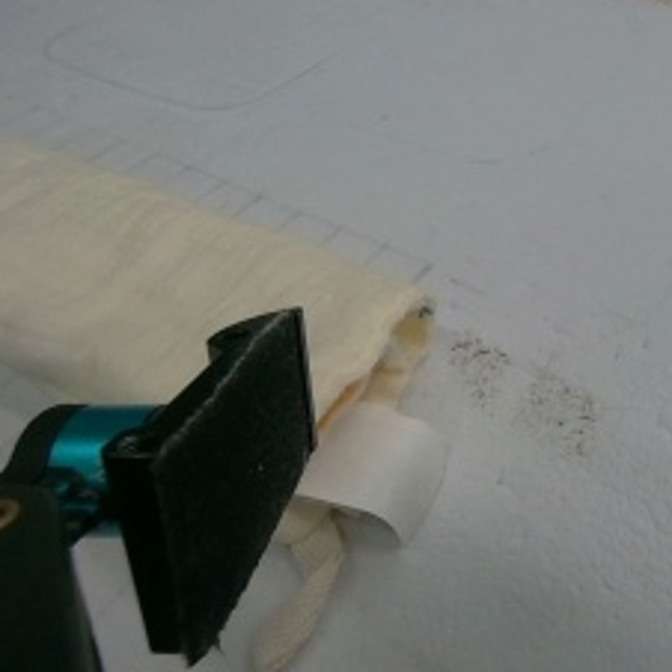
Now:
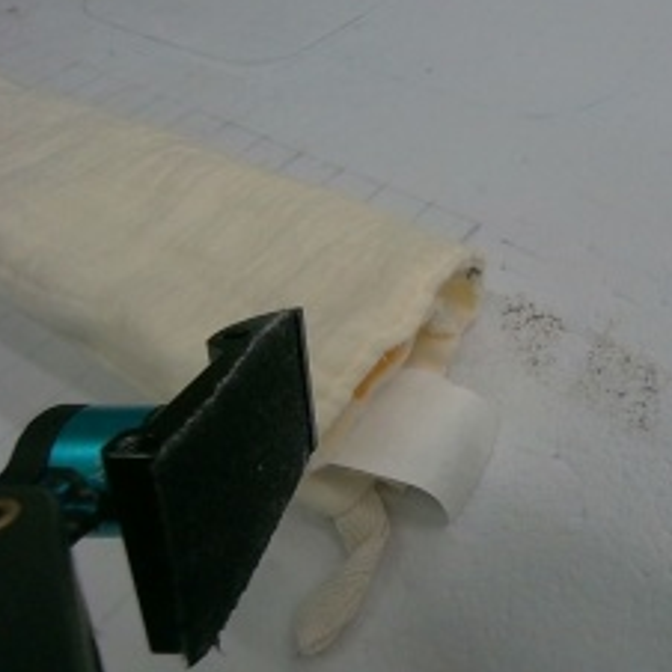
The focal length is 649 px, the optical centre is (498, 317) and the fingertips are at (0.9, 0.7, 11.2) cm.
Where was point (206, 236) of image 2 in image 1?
[174, 280]
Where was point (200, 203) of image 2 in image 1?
[163, 247]
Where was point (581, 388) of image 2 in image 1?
[523, 417]
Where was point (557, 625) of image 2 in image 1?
[499, 639]
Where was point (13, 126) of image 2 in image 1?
out of view
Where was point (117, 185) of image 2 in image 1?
[81, 230]
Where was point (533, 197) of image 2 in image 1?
[481, 239]
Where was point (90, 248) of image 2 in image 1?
[55, 291]
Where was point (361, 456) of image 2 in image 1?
[319, 485]
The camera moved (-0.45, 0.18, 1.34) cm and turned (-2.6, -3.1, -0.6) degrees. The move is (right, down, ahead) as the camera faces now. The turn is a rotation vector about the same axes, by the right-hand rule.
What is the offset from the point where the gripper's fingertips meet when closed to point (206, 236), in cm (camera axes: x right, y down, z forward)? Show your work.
In image 1: (174, 280)
Lens distortion: small, but the parallax is too slight for a reliable depth
Depth ≈ 17.2 cm
Right of the camera = (x - centre x) · depth / focal length = (206 - 498) · 17.2 / 649 = -7.7 cm
Down from the camera = (y - centre y) · depth / focal length = (236 - 317) · 17.2 / 649 = -2.1 cm
From the fingertips = (right, down, depth) - fingertips = (-7.7, -2.1, 17.2) - (0.9, 0.7, 11.2) = (-8.6, -2.8, 6.0) cm
Between the fingers? no
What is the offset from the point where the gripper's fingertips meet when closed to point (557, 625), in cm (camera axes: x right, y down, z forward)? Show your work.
In image 1: (499, 639)
Lens distortion: small
Corrected for the turn = (499, 639) rotated by (2.6, 3.1, 0.6) degrees = (531, 604)
Parallax in x = 531 - 557 = -26 px
Pixels from centre = 531 - 498 = 33 px
Depth = (focal length · move right - pixels from centre · move ahead) / parallax = (649 · (-0.45) - 33 · 1.34) / (-26) = (-292.05 - 44.22) / (-26) = -336.27 / (-26) = 12.9 cm
Right of the camera = (x - centre x) · depth / focal length = (557 - 498) · 12.9 / 649 = 1.2 cm
Down from the camera = (y - centre y) · depth / focal length = (625 - 317) · 12.9 / 649 = 6.1 cm
From the fingertips = (right, down, depth) - fingertips = (1.2, 6.1, 12.9) - (0.9, 0.7, 11.2) = (0.3, 5.4, 1.7) cm
Between the fingers? no
